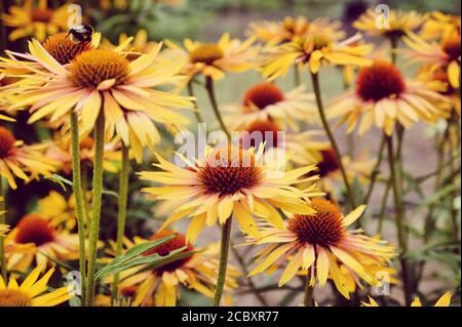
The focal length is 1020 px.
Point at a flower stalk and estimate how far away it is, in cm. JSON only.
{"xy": [95, 205], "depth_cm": 52.2}
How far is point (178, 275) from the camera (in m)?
0.625
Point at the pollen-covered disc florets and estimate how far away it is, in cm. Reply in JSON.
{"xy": [229, 172], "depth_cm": 53.3}
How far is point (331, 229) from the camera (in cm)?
57.0
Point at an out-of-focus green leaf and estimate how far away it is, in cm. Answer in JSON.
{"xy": [137, 257], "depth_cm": 55.5}
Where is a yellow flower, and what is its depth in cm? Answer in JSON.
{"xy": [107, 92], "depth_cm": 50.1}
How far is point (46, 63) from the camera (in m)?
0.516
